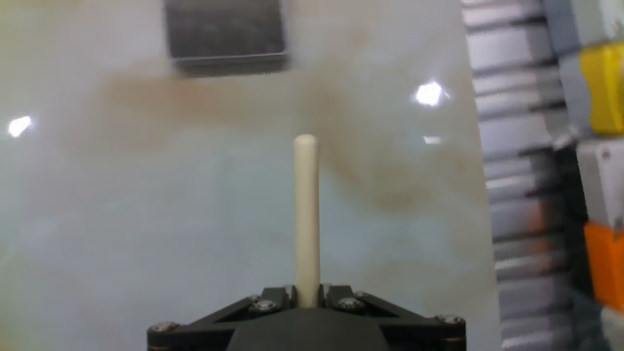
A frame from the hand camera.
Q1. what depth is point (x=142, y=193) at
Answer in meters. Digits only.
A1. 0.395

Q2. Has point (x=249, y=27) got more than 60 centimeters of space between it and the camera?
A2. No.

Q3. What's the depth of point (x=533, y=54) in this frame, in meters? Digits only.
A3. 0.417

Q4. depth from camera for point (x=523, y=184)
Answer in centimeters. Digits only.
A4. 43.0

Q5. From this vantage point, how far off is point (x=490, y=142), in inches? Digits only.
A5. 16.6

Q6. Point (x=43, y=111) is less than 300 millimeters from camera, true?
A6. No.

